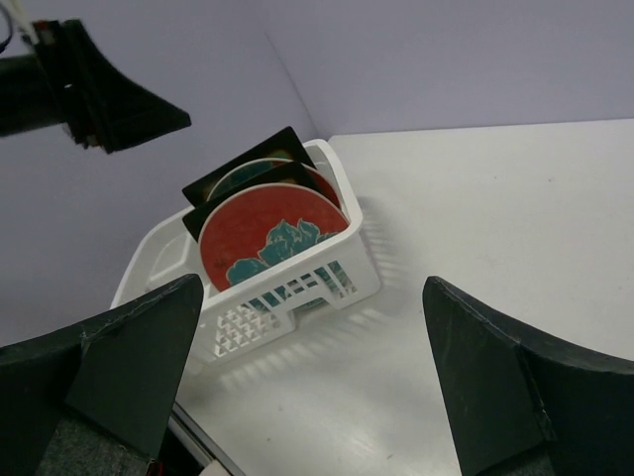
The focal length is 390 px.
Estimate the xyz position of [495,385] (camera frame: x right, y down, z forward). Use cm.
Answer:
(3.7, 3.3, 8.4)

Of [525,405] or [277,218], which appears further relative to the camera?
[277,218]

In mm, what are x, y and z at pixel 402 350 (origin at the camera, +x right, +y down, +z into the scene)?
(95, 142, 480)

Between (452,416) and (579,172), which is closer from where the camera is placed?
(452,416)

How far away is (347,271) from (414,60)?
17.71 inches

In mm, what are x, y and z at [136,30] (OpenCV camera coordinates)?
(-352, -380, 713)

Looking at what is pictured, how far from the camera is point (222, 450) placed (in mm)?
494

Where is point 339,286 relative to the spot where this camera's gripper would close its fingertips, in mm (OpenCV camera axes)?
(24, 50, 380)

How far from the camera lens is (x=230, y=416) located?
1.725ft

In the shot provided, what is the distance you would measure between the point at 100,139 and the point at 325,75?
657mm

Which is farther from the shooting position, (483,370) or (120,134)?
(120,134)

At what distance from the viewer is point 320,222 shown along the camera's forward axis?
53.4 centimetres

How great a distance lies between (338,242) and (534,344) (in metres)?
0.379

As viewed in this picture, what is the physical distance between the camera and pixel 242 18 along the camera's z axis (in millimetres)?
852

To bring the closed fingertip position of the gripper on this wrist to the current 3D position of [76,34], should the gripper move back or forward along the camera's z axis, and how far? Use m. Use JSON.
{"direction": "forward", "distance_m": 0.139}

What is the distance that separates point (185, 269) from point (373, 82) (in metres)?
0.533

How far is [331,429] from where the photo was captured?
44.8 centimetres

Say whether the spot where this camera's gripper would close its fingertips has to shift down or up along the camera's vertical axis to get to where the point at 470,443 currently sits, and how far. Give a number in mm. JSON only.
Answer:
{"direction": "down", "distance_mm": 35}

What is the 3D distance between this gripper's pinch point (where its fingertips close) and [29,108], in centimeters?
29.4

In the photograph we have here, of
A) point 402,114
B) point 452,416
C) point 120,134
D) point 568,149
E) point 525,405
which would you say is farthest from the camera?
point 402,114

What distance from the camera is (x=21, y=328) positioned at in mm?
669

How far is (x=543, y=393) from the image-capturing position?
0.215 ft

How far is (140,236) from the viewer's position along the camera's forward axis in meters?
0.783

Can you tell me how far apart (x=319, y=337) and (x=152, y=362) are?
1.513 feet

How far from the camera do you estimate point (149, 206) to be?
784 mm

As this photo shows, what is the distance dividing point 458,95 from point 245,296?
0.536 meters

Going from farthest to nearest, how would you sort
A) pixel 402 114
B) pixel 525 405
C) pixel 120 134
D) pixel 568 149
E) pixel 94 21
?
pixel 402 114
pixel 94 21
pixel 568 149
pixel 120 134
pixel 525 405
